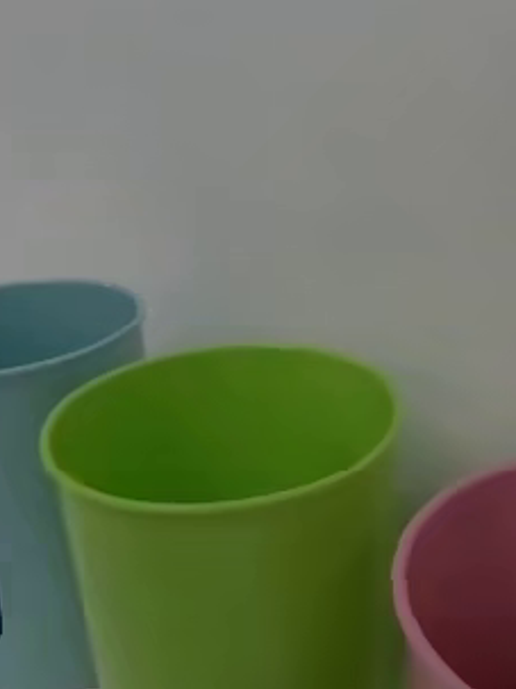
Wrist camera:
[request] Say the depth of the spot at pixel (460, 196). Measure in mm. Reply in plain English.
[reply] Estimated at 431 millimetres.
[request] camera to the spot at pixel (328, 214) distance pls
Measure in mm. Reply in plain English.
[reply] It's roughly 504 millimetres from the lens.
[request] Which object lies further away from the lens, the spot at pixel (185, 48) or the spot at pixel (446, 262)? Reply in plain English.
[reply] The farther one is the spot at pixel (185, 48).
